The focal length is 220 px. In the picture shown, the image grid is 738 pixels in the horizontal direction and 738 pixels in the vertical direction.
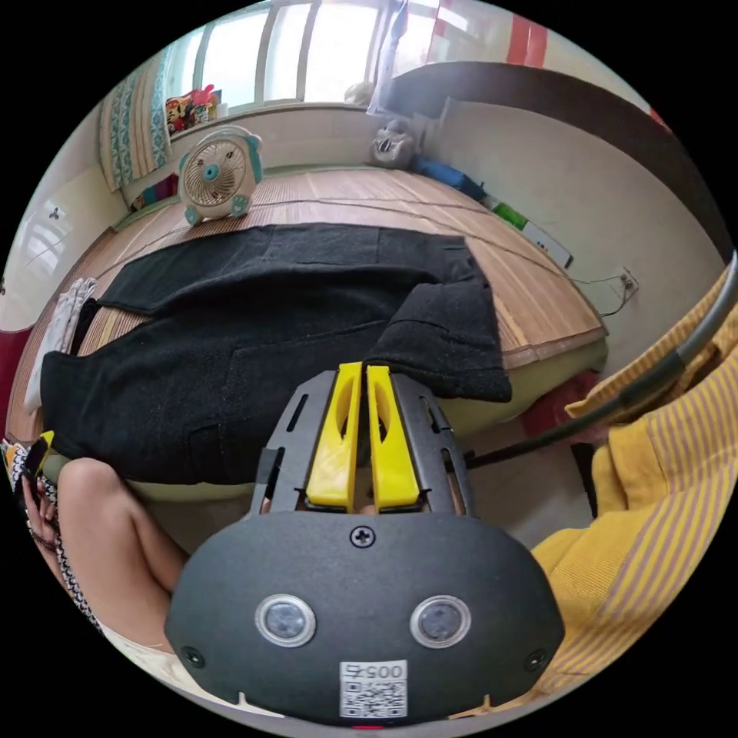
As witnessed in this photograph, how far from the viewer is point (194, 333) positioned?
0.307m

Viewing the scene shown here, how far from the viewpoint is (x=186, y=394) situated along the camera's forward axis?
0.258 m

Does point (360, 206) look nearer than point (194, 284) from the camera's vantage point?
No

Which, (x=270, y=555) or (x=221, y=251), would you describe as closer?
(x=270, y=555)

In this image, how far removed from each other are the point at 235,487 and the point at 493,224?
1245 mm

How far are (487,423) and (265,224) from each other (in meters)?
0.817

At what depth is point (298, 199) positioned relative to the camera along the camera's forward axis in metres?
0.676

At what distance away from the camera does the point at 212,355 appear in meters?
0.292

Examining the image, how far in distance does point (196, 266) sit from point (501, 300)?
76.5 cm

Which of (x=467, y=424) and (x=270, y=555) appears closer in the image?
(x=270, y=555)

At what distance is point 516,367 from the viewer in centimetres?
36.8

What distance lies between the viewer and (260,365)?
0.971 ft

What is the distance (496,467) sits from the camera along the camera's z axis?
2.775ft

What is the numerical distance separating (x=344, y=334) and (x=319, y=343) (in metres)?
0.041

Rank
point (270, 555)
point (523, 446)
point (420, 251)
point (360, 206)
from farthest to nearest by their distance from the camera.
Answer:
1. point (360, 206)
2. point (420, 251)
3. point (523, 446)
4. point (270, 555)

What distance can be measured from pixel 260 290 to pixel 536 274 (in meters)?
0.813

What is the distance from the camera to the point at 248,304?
345 mm

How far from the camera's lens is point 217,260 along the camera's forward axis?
416 millimetres

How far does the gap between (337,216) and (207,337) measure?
0.537 m

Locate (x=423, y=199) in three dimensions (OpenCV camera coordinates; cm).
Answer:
(24.8, -80.7, 79.9)

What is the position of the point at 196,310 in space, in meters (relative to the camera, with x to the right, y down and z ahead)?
(-0.337, -0.122, 0.327)

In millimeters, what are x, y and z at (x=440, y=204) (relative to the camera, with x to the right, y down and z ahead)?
(320, -779, 790)

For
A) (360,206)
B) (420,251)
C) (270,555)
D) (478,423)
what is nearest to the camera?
(270,555)
